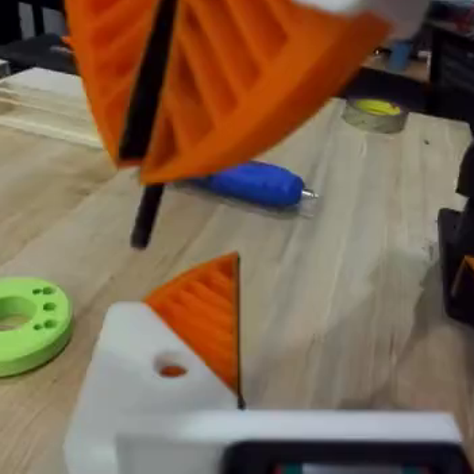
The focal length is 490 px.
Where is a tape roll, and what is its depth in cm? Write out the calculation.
Pixel: (377, 116)
Opposite edges: (345, 110), (405, 120)
Span in pixels = √((405 − 345)² + (120 − 110)²) = 61 px
Real span ≈ 9.9 cm
Distance = focal length × real span ÷ span in pixels = 490 × 9.9 ÷ 61 = 79.5 cm
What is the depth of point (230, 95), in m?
0.117
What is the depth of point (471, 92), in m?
1.353
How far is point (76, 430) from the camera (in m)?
0.096
